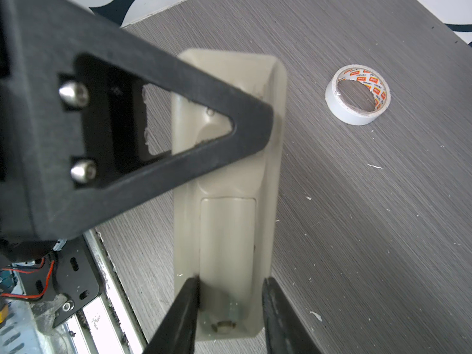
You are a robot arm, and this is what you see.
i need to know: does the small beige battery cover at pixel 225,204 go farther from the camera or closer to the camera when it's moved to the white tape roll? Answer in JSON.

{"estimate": "farther"}

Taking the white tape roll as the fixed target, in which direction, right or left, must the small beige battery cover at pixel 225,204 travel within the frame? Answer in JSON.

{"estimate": "right"}

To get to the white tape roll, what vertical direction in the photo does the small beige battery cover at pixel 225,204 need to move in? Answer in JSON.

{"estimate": "up"}

